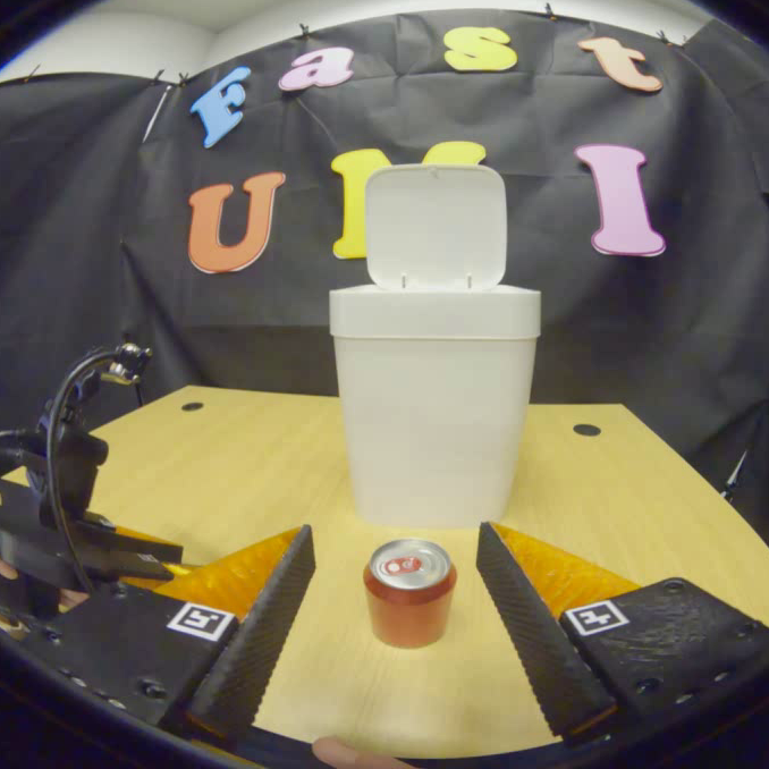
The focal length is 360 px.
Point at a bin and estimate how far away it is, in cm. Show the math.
Location: (437, 405)
Opposite edges: (334, 346), (534, 346)
Apparent size = 534 − 334 = 200 px
Actual size ≈ 18.3 cm
Distance from the camera = focal length × actual size ÷ apparent size = 360 × 18.3 ÷ 200 = 32.9 cm
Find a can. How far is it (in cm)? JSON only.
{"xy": [408, 594], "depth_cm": 18.6}
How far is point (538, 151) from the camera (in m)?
0.604
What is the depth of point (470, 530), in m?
0.384
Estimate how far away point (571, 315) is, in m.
0.671
